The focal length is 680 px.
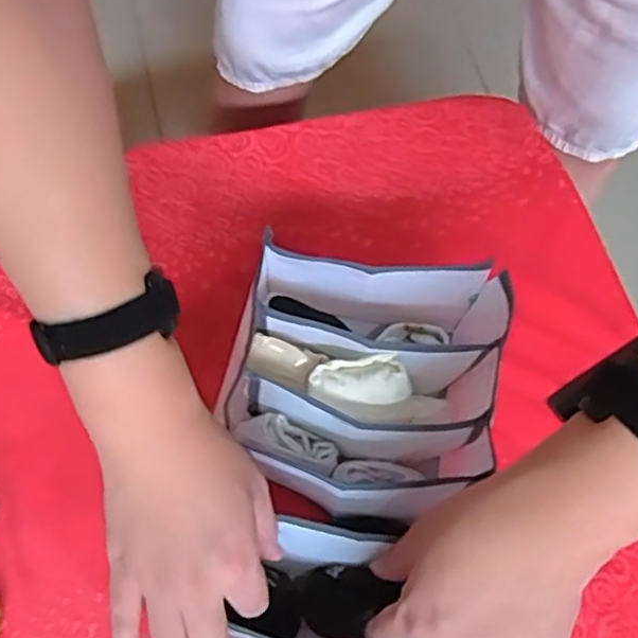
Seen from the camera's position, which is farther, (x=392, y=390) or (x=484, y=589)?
(x=392, y=390)

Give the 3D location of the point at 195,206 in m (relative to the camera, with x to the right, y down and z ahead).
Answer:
(-0.113, -0.102, 0.615)

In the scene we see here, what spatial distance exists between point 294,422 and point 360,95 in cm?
109.8

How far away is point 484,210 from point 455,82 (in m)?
0.882

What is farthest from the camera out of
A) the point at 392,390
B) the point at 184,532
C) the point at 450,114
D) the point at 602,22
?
the point at 450,114

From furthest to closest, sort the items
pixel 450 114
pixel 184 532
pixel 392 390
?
pixel 450 114 → pixel 392 390 → pixel 184 532

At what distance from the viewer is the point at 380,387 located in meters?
0.470

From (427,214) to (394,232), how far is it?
37 millimetres

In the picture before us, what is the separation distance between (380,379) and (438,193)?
9.42 inches

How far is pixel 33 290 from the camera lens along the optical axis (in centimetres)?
31.0

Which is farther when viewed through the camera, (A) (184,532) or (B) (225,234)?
(B) (225,234)

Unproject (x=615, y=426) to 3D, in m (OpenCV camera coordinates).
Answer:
(0.135, 0.050, 0.323)

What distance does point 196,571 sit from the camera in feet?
1.135

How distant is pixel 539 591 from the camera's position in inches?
13.38

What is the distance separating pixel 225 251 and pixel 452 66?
39.23 inches

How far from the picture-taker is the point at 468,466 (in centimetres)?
51.8

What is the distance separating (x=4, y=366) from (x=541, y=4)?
1.820 ft

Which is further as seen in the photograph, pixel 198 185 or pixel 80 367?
pixel 198 185

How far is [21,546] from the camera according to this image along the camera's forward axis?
1.616ft

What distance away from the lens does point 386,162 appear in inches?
25.28

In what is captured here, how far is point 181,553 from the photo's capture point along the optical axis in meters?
0.345

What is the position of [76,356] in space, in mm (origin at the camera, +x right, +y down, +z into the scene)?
(-120, 19, 325)

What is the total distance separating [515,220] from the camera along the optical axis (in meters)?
0.630
